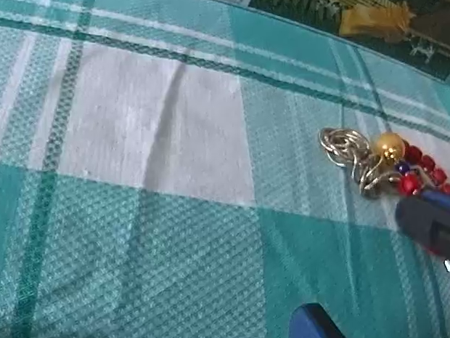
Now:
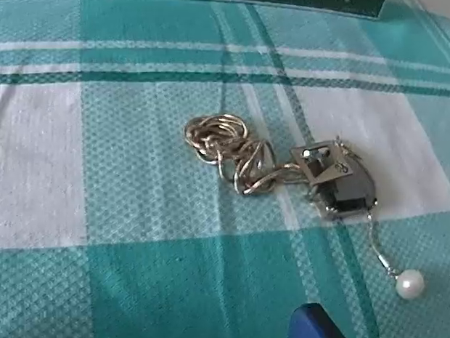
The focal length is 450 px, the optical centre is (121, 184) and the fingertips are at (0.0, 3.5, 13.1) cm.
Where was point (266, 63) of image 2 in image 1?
[370, 98]
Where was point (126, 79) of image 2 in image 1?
[273, 84]
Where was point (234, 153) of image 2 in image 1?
[361, 160]
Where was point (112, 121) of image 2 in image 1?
[266, 115]
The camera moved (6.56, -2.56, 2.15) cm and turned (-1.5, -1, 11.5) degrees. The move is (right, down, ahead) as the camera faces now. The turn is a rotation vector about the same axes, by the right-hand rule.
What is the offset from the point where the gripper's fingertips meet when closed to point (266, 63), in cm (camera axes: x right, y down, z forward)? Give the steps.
Same point in image 1: (370, 98)
Lens distortion: too large to triangulate
Depth ≈ 20.6 cm
Right of the camera ≈ 7.1 cm
Down from the camera ≈ -5.9 cm
Offset = (right, down, depth) - fingertips = (7.1, -5.9, 20.6) - (0.0, 3.5, 13.1) = (7.1, -9.4, 7.5) cm
Is that point where the fingertips would close? no
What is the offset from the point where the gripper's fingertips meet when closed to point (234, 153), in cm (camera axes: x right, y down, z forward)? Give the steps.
Same point in image 1: (361, 160)
Lens distortion: too large to triangulate
Depth ≈ 16.0 cm
Right of the camera = (x - centre x) × depth / focal length = (234 - 121) × 16.0 / 450 = 4.0 cm
Down from the camera = (y - centre y) × depth / focal length = (153 - 184) × 16.0 / 450 = -1.1 cm
Offset = (right, down, depth) - fingertips = (4.0, -1.1, 16.0) - (0.0, 3.5, 13.1) = (4.0, -4.6, 2.9) cm
Is that point where the fingertips would close? no
